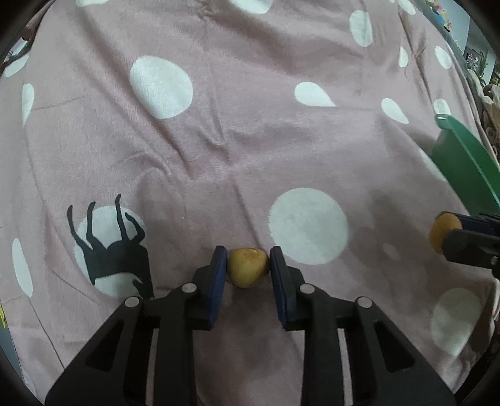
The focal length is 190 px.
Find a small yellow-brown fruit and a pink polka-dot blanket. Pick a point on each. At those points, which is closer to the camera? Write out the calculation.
Small yellow-brown fruit: at (247, 267), depth ≈ 11.0 cm
Pink polka-dot blanket: at (250, 141), depth ≈ 17.6 cm
Compare the depths: 11.0 < 17.6
Closer: small yellow-brown fruit
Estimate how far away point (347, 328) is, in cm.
6.4
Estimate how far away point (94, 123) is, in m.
0.11
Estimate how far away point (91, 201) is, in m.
0.11
